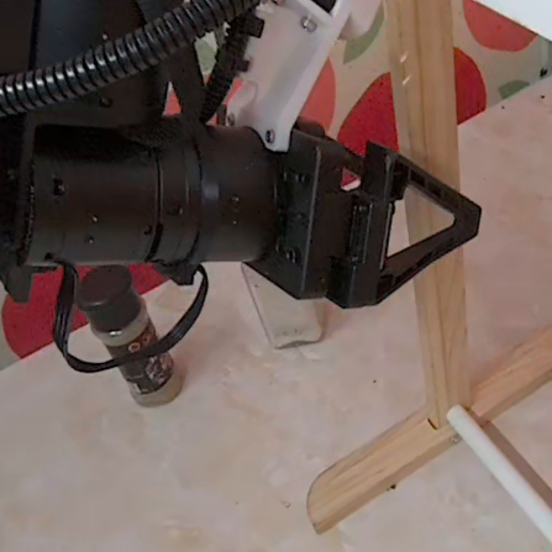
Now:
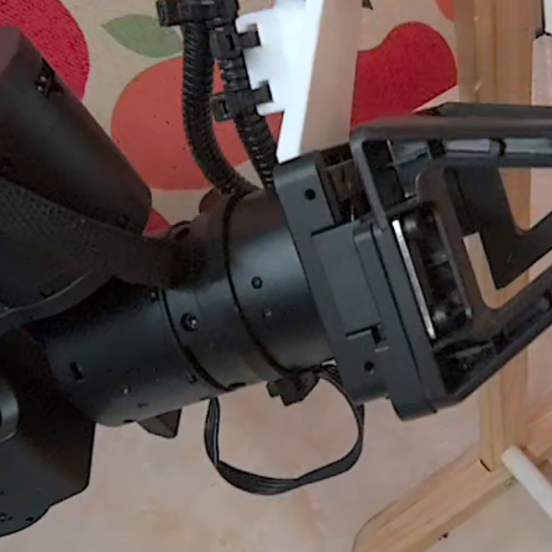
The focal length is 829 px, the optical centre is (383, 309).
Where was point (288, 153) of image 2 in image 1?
moved
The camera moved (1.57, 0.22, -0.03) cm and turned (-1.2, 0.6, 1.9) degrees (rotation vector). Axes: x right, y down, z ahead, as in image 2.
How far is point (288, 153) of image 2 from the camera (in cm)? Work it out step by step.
Match in image 1: it moved, so can't triangulate
Depth by eye ≈ 22.6 cm
